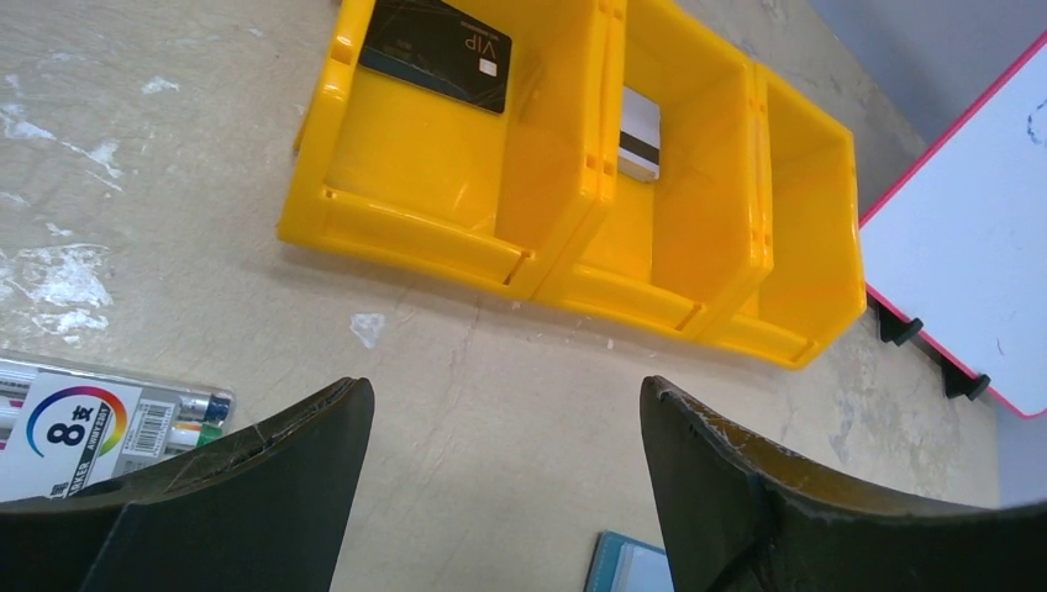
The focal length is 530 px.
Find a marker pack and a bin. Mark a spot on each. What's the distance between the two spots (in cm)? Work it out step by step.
Marker pack: at (96, 422), depth ~ 18.0 cm
Bin: at (445, 190), depth ~ 28.3 cm
Difference across the image ~ 14.4 cm
Depth difference = 28.3 - 18.0 = 10.3 cm
Distance = sqrt(difference across the image**2 + depth difference**2) = sqrt(14.4**2 + 10.3**2) = 17.7 cm
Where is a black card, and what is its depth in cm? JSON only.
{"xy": [430, 46], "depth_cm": 28.9}
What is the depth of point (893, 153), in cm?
62.5
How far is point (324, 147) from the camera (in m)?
0.192
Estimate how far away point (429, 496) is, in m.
0.254
